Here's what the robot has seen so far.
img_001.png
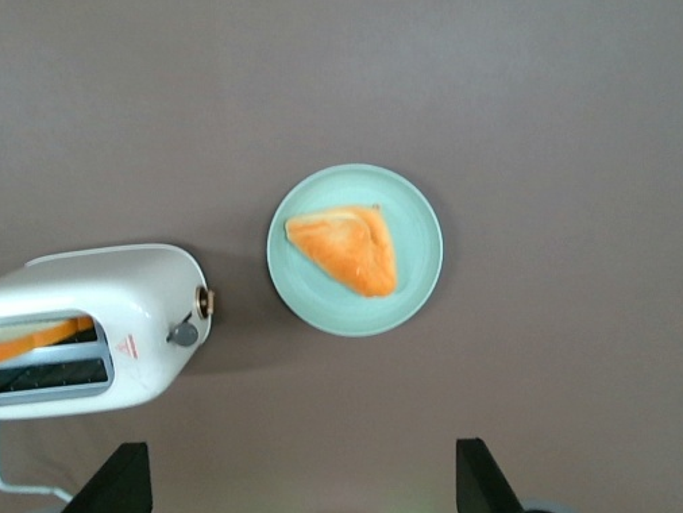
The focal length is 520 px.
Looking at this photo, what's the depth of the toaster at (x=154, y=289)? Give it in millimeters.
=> 496 millimeters
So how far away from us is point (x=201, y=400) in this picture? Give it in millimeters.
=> 669 millimeters
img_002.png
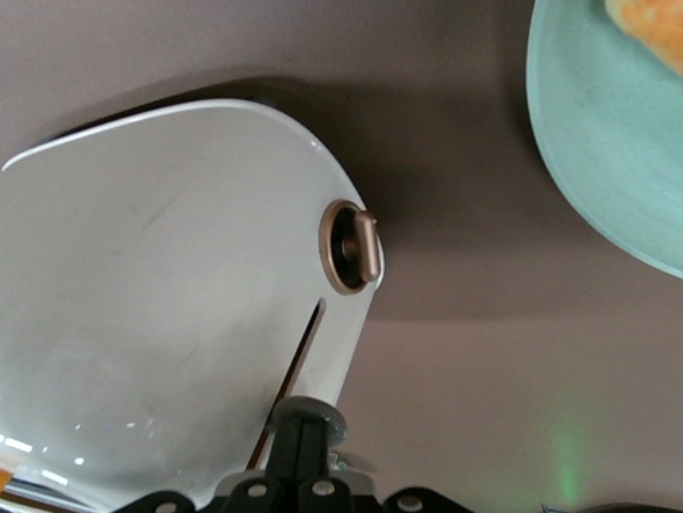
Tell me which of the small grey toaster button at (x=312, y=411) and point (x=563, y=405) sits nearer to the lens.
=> The small grey toaster button at (x=312, y=411)
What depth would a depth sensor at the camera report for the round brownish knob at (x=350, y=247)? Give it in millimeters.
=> 216 millimeters
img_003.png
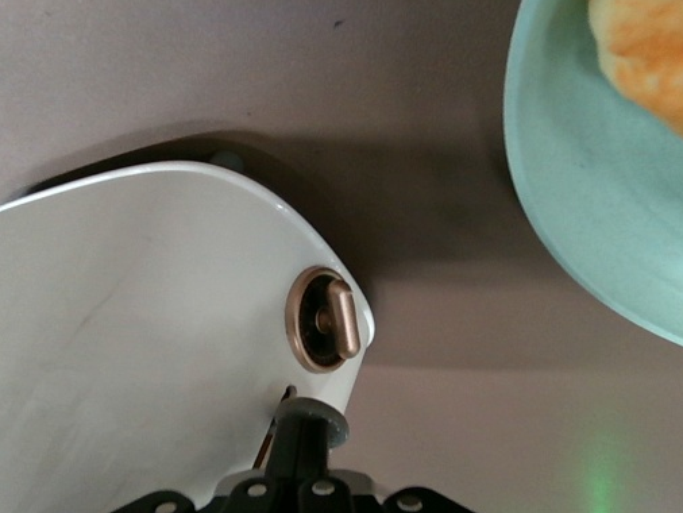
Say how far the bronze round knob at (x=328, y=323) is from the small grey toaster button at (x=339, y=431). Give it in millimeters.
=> 45 millimeters
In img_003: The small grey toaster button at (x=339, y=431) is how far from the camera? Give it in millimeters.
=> 158 millimeters
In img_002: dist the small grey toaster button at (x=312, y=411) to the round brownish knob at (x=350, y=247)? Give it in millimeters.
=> 79 millimeters
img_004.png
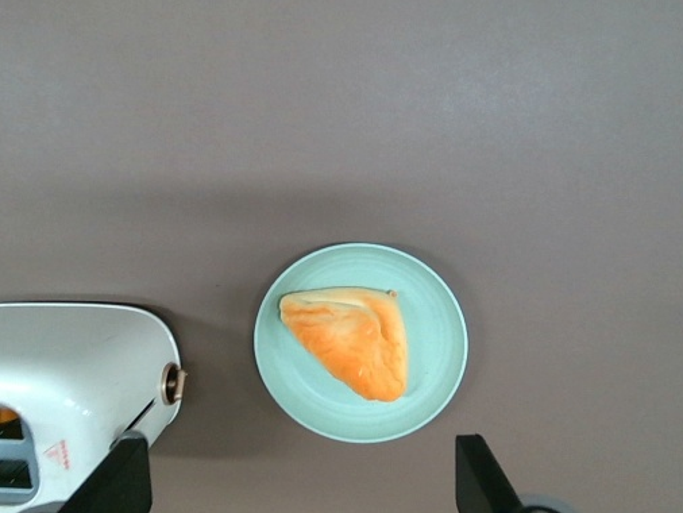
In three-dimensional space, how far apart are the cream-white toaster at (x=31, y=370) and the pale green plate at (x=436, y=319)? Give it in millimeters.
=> 338 millimeters
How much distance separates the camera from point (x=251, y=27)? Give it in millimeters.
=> 457 millimeters
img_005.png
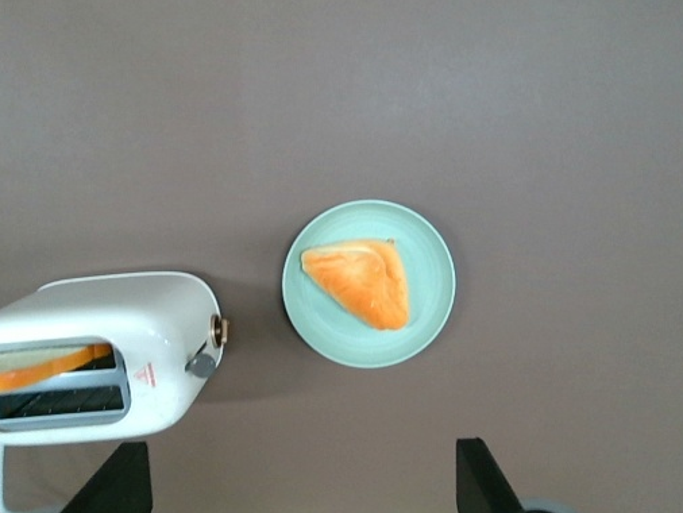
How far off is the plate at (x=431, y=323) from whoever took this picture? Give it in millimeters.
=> 621 millimeters
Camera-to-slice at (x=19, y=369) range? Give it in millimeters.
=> 415 millimeters
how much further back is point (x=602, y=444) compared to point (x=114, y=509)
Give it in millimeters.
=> 549 millimeters
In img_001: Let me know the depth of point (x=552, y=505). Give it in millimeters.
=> 697 millimeters
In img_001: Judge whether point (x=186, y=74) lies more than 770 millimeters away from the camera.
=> No
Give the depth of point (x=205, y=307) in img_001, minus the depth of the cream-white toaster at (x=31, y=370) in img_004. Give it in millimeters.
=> 214 millimeters
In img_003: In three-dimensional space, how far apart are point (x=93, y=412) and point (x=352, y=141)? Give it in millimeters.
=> 116 millimeters
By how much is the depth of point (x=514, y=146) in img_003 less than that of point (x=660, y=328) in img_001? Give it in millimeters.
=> 500 millimeters
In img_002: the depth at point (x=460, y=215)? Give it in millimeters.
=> 245 millimeters
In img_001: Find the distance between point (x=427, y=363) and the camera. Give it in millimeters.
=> 651 millimeters
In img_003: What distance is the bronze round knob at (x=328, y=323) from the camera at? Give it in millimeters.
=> 193 millimeters
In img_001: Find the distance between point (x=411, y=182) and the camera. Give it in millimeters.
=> 597 millimeters
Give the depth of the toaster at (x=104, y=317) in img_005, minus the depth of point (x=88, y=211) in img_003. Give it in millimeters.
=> 277 millimeters
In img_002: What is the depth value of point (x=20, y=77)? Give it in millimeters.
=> 264 millimeters
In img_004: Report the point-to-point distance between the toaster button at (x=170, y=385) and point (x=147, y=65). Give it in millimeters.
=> 296 millimeters
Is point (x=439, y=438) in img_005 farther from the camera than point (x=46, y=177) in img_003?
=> Yes
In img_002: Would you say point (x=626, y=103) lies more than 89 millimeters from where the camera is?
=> Yes
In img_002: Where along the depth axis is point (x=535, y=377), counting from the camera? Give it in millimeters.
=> 326 millimeters
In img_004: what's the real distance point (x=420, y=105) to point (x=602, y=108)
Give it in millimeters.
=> 157 millimeters
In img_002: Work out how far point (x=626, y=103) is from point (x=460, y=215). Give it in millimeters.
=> 86 millimeters
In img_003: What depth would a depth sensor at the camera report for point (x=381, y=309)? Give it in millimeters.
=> 259 millimeters
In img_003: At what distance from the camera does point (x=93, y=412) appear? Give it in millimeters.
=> 138 millimeters
